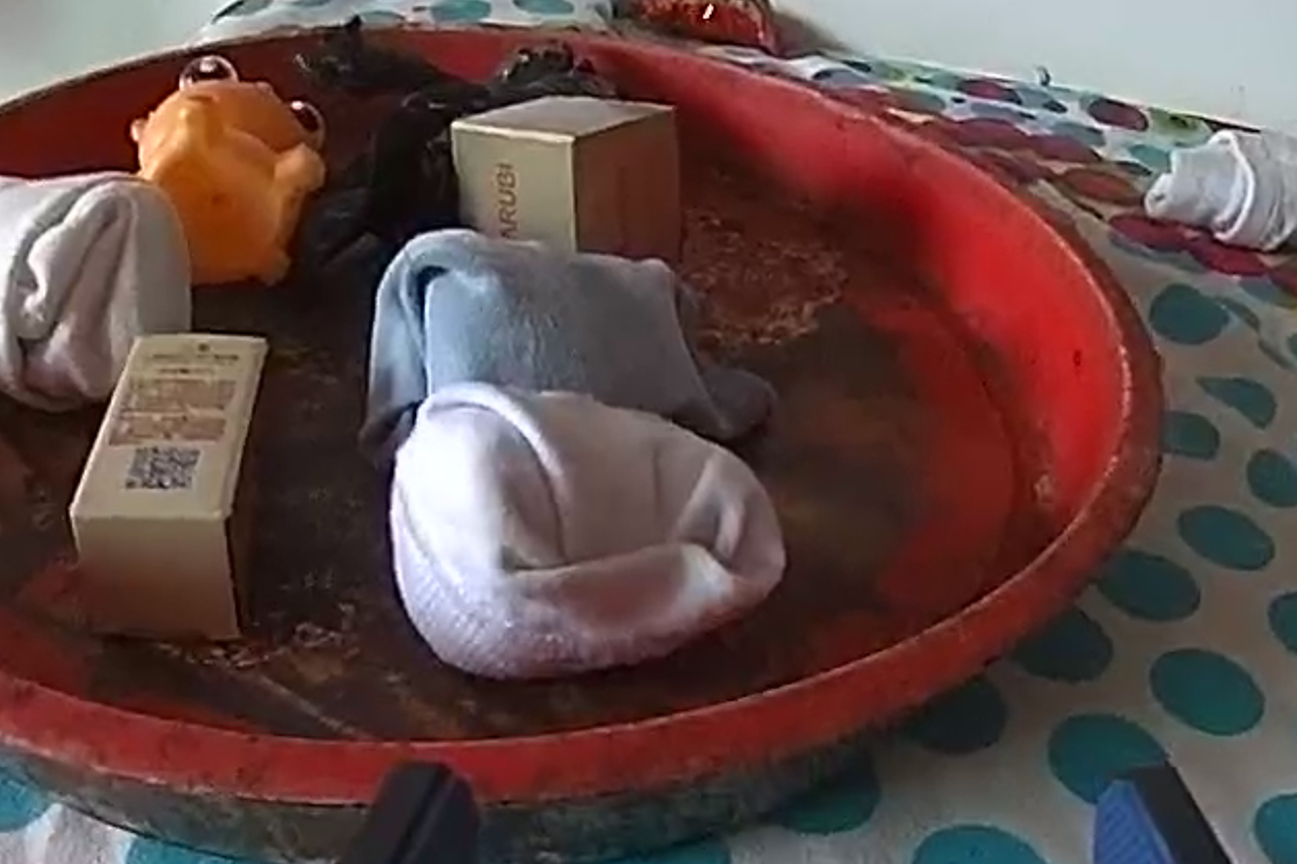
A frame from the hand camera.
Question: does moving the orange frog toy to the beige box at [157, 512] mean bringing it closer to the camera or farther from the camera? Format: JSON
Answer: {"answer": "closer"}

Question: Which way does the beige box at [157, 512] have to go in the picture to reach the orange frog toy? Up or down? Format: JSON
Answer: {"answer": "up"}

Question: Does the width of the white cloth at [557, 530] fall short of 30 mm? Format: JSON
Answer: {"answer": false}

